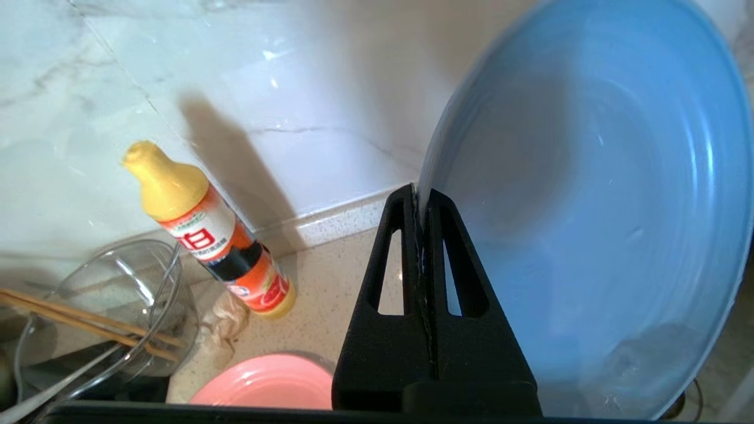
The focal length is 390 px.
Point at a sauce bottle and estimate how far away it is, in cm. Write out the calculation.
Position in the image: (207, 229)
Endpoints: (188, 250), (229, 206)
Apparent size = sqrt((229 - 188)^2 + (250 - 206)^2) = 60 px
Real size ≈ 5.0 cm
Distance from the camera = focal length * real size / apparent size = 390 * 5.0 / 60 = 32.5 cm
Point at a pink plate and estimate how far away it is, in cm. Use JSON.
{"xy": [265, 383], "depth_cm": 38.7}
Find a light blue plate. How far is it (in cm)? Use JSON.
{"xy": [588, 206], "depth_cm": 18.1}
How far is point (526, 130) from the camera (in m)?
0.158
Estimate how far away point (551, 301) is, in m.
0.185
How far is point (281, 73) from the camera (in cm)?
33.6
